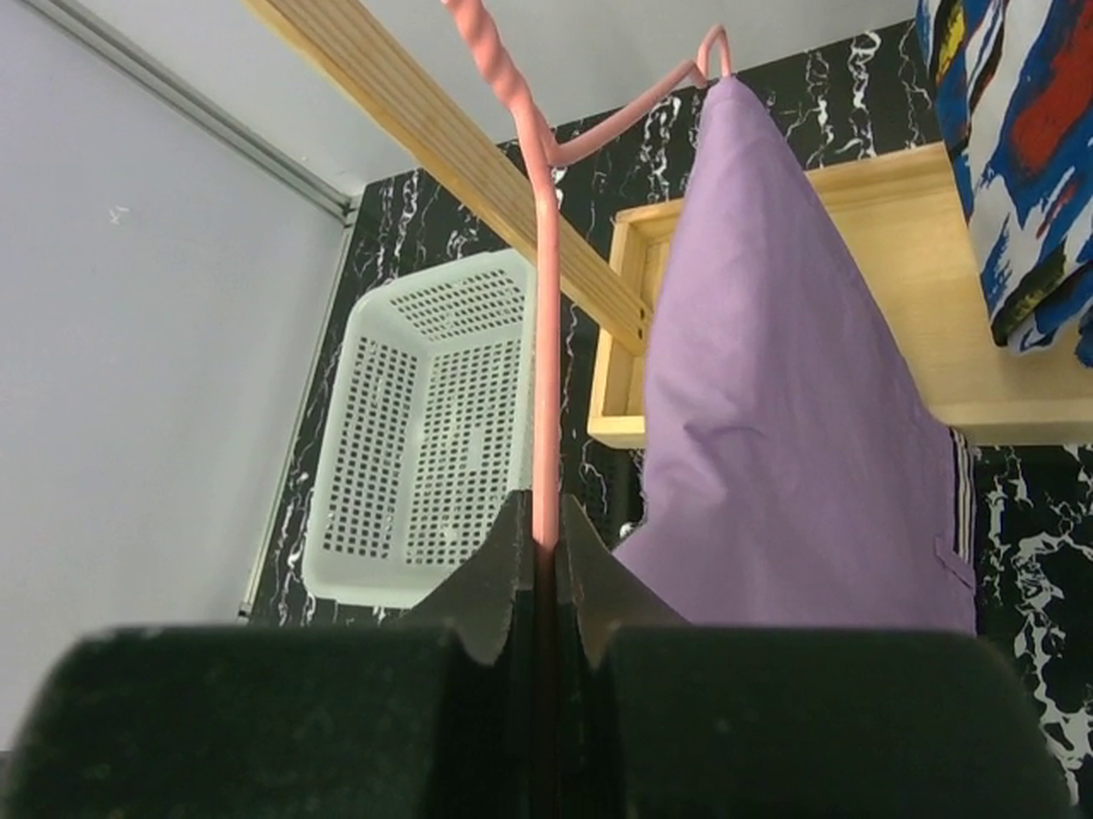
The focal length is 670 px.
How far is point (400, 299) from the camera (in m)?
0.77
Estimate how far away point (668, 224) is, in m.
0.66
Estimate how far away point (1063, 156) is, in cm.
26.5
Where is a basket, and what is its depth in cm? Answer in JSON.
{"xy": [427, 439], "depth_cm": 79.0}
